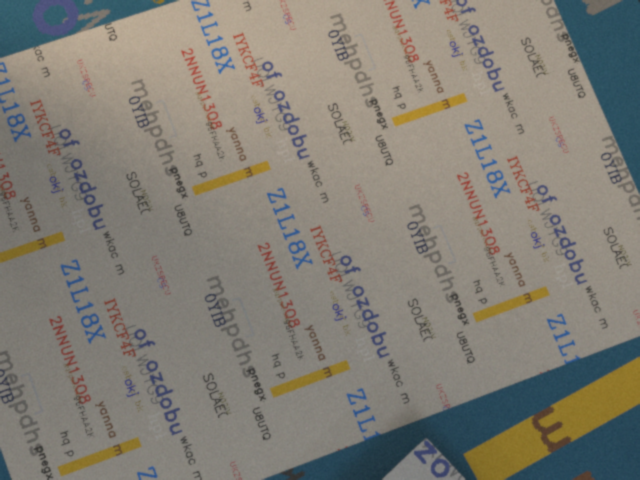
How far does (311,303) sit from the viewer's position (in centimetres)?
78.6

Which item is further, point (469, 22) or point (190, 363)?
point (469, 22)

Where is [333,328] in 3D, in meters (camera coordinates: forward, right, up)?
(0.784, 0.006, -0.038)

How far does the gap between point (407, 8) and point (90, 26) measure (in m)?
0.14

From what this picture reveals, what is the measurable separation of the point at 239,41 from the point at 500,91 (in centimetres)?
11.8

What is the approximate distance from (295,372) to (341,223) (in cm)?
6.9

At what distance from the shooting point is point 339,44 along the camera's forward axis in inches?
32.16

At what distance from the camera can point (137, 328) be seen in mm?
775

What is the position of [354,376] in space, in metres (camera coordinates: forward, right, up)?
(0.780, 0.015, -0.058)

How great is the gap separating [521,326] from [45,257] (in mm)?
205

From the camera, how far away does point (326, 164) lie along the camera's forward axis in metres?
0.80

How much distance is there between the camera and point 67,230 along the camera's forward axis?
2.566 ft

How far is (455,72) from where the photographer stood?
819 millimetres

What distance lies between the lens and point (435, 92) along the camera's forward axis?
0.82 meters

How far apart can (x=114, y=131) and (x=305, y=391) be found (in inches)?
5.48

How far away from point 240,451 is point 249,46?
17.9cm

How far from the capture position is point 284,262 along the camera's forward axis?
2.588ft

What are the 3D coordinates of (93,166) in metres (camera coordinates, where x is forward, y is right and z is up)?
(0.790, -0.097, 0.031)

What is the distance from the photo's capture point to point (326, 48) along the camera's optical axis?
816 mm
